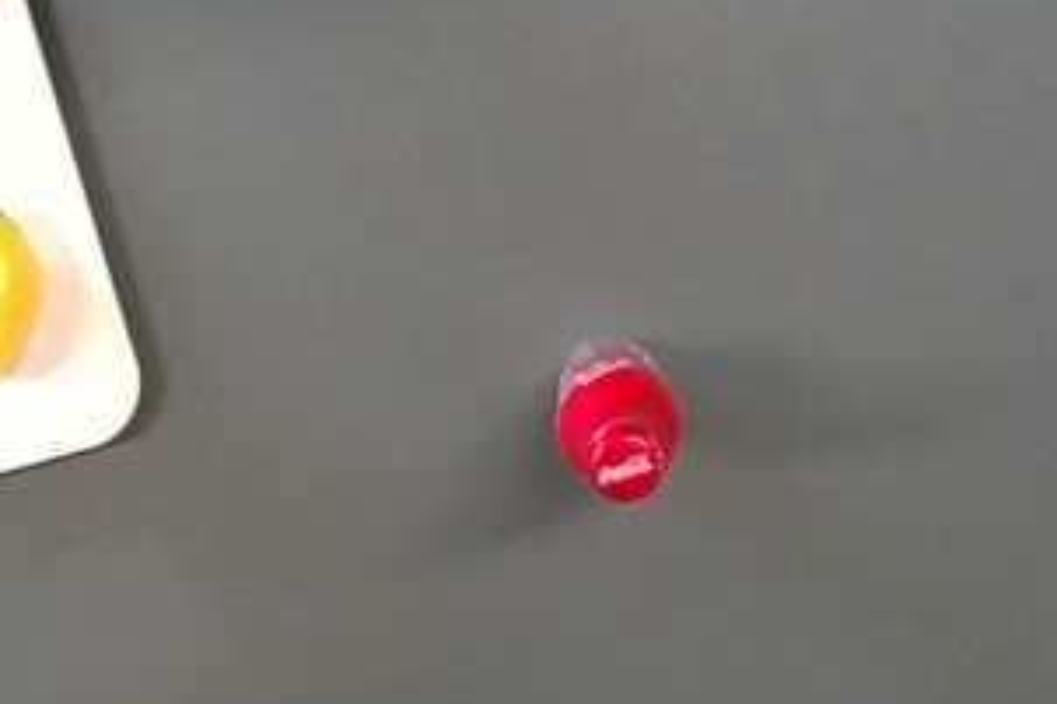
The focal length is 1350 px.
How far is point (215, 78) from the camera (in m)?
0.67
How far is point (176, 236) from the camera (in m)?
0.68
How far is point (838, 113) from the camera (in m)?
0.66
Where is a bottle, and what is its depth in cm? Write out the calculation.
Pixel: (617, 425)
Edge pixels: (558, 423), (680, 423)
Size in the image = 680 − 558 = 122 px
Physical size ≈ 5.1 cm
Distance from the camera = focal length × physical size / size in the image = 1350 × 5.1 / 122 = 56.4 cm
